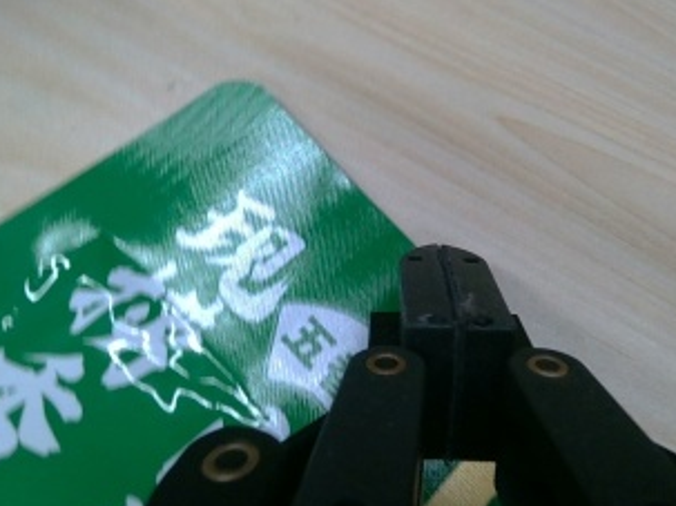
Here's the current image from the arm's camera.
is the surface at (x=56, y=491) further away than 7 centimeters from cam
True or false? true
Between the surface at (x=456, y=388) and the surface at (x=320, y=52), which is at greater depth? Seen from the camera, of the surface at (x=456, y=388) and the surface at (x=320, y=52) the further one is the surface at (x=320, y=52).
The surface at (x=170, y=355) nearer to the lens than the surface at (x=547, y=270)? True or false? true
